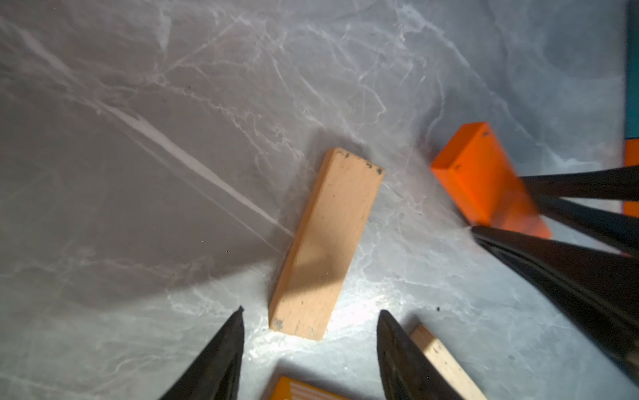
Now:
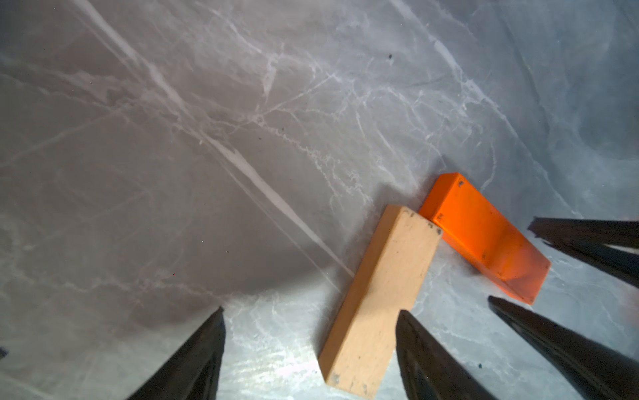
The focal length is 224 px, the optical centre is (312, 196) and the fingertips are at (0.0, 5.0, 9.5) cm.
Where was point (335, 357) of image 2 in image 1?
[276, 304]
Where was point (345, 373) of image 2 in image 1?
[289, 318]
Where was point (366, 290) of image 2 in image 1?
[303, 240]
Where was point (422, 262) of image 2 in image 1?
[363, 204]
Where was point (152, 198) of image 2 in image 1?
[57, 177]
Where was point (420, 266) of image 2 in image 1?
[360, 209]
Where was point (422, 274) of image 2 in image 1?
[364, 217]
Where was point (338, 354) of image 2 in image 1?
[279, 301]
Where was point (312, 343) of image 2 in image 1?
[256, 302]
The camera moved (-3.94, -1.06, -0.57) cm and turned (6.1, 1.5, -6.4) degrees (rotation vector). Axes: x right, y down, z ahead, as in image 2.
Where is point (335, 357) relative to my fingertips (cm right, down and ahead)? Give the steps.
In image 1: (276, 304)
Lens distortion: small
Without the rotation = (276, 304) rotated by (-6.1, -1.5, 6.4) degrees = (254, 330)
Disparity in x = 254 − 335 = -81 px
Pixels from centre = 254 − 312 = -58 px
Depth = (focal length × move right − pixels from centre × move ahead) ÷ disparity = (224 × (-3.94) − (-58) × (-0.57)) ÷ (-81) = (-882.56 − 33.06) ÷ (-81) = -915.62 ÷ (-81) = 11.3 cm
Right of the camera ≈ 1.1 cm
Down from the camera ≈ 7.6 cm
From the fingertips = (right, down, depth) − fingertips = (1.1, 7.6, 11.3) − (0.0, 5.0, 9.5) = (1.1, 2.6, 1.8) cm
Between the fingers? no
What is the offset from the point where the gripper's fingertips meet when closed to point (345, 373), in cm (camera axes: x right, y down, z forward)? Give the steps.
In image 1: (289, 318)
Lens distortion: small
Without the rotation = (289, 318) rotated by (-6.1, -1.5, 6.4) degrees = (265, 347)
Disparity in x = 265 − 345 = -80 px
Pixels from centre = 265 − 312 = -47 px
Depth = (focal length × move right − pixels from centre × move ahead) ÷ disparity = (224 × (-3.94) − (-47) × (-0.57)) ÷ (-80) = (-882.56 − 26.79) ÷ (-80) = -909.35 ÷ (-80) = 11.4 cm
Right of the camera ≈ 1.7 cm
Down from the camera ≈ 8.4 cm
From the fingertips = (right, down, depth) − fingertips = (1.7, 8.4, 11.4) − (0.0, 5.0, 9.5) = (1.7, 3.4, 1.9) cm
Between the fingers? no
